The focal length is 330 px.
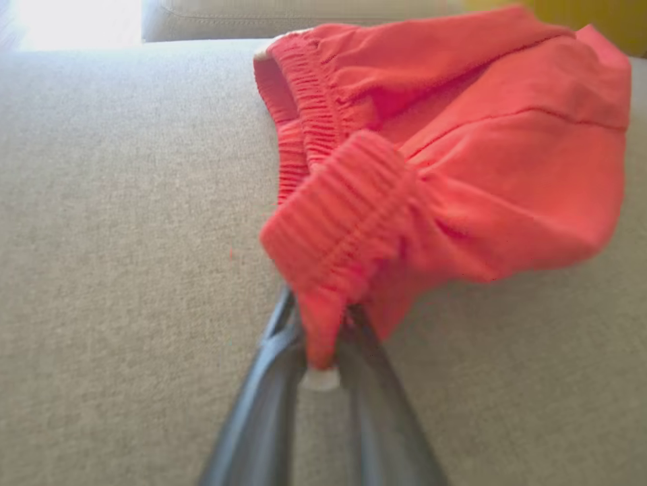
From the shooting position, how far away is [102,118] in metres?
0.185

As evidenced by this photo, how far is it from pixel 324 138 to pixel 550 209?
0.092 meters

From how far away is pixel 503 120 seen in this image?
128 mm

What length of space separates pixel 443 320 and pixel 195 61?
250 millimetres

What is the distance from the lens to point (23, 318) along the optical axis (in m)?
0.109

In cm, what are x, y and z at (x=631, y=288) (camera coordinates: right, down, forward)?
(14.3, 2.1, 14.9)

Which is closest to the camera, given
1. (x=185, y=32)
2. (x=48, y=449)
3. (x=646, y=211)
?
(x=48, y=449)

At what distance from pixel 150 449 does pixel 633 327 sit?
0.193 metres

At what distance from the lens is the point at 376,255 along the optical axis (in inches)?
3.57

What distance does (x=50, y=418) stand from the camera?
3.63 inches

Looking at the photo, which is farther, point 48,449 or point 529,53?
point 529,53

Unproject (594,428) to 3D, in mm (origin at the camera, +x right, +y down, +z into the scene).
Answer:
(98, 67, 112)

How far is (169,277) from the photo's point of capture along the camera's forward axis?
12.5 centimetres

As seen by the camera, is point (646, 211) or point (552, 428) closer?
point (552, 428)

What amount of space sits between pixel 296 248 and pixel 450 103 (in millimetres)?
115

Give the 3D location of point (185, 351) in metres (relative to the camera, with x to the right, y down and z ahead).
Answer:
(-0.047, 0.037, 0.109)

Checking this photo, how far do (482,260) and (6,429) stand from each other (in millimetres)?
151

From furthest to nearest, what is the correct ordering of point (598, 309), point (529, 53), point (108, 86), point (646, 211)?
point (108, 86) > point (646, 211) > point (529, 53) > point (598, 309)

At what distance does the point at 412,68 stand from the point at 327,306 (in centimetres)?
12.6

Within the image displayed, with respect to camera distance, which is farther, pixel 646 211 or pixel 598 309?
pixel 646 211

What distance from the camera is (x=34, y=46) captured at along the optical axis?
105.3 cm

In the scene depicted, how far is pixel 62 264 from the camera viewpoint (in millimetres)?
123

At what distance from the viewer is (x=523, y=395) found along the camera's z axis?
11.5 centimetres
